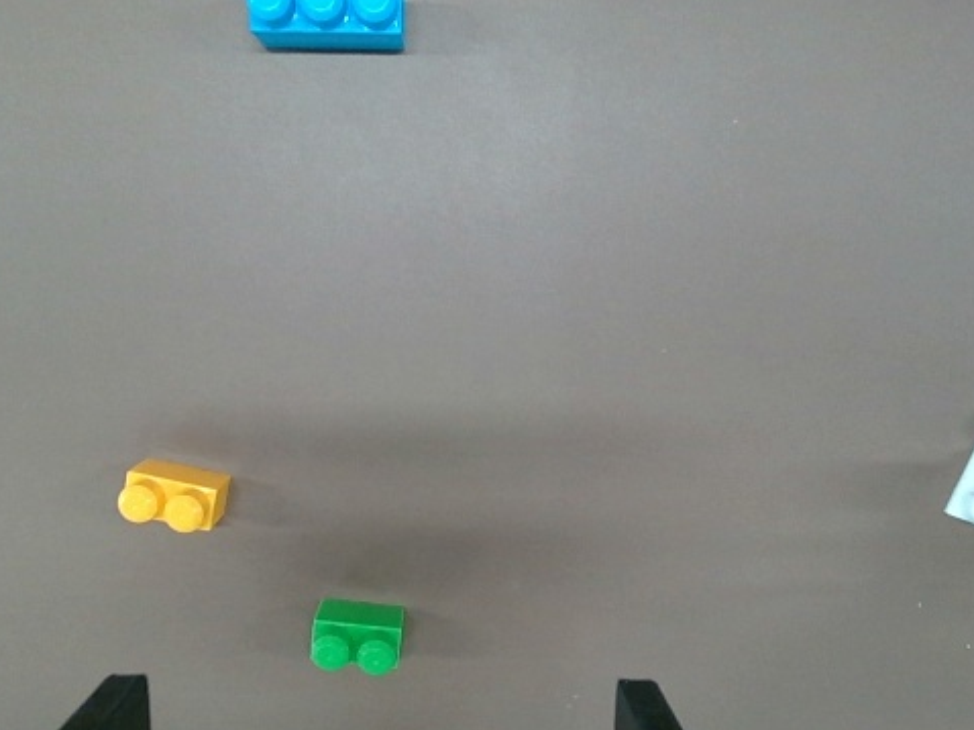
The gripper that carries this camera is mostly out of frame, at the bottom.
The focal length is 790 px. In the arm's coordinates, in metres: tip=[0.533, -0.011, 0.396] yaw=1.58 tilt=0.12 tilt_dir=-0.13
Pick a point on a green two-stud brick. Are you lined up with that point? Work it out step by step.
Green two-stud brick: pixel (359, 633)
Going straight down, the gripper lands at: (431, 370)
Gap right in the picture ≈ -0.052 m
Gap up in the picture ≈ -0.177 m
Picture right, in the arm's axes = (cos(yaw), sin(yaw)) = (cos(1.58), sin(1.58)) = (-0.009, 1.000)
Picture up, in the arm's axes = (-sin(yaw), cos(yaw)) = (-1.000, -0.009)
Move = gap right × picture right + gap up × picture up = -0.052 × (-0.009, 1.000) + (-0.177) × (-1.000, -0.009) = (0.177, -0.050) m
Goal = tip + move = (0.533, -0.011) + (0.177, -0.050) = (0.710, -0.061) m
Distance to move = √(0.177² + (-0.050)²) = 0.184 m
Lined up (within 0.02 m)? 0.184 ≥ 0.02, so no
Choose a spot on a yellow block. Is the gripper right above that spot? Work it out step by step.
Yellow block: pixel (182, 496)
Going straight down, the gripper lands at: (431, 370)
Gap right in the picture ≈ -0.165 m
Gap up in the picture ≈ -0.072 m
Picture right, in the arm's axes = (cos(yaw), sin(yaw)) = (cos(1.58), sin(1.58)) = (-0.009, 1.000)
Picture up, in the arm's axes = (-sin(yaw), cos(yaw)) = (-1.000, -0.009)
Move = gap right × picture right + gap up × picture up = -0.165 × (-0.009, 1.000) + (-0.072) × (-1.000, -0.009) = (0.073, -0.164) m
Goal = tip + move = (0.533, -0.011) + (0.073, -0.164) = (0.606, -0.175) m
Distance to move = √(0.073² + (-0.164)²) = 0.180 m
Lined up (within 0.02 m)? 0.180 ≥ 0.02, so no
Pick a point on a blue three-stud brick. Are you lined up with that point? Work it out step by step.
Blue three-stud brick: pixel (322, 11)
Going straight down, the gripper lands at: (431, 370)
Gap right in the picture ≈ -0.059 m
Gap up in the picture ≈ 0.225 m
Picture right, in the arm's axes = (cos(yaw), sin(yaw)) = (cos(1.58), sin(1.58)) = (-0.009, 1.000)
Picture up, in the arm's axes = (-sin(yaw), cos(yaw)) = (-1.000, -0.009)
Move = gap right × picture right + gap up × picture up = -0.059 × (-0.009, 1.000) + 0.225 × (-1.000, -0.009) = (-0.224, -0.061) m
Goal = tip + move = (0.533, -0.011) + (-0.224, -0.061) = (0.309, -0.072) m
Distance to move = √((-0.224)² + (-0.061)²) = 0.232 m
Lined up (within 0.02 m)? 0.232 ≥ 0.02, so no
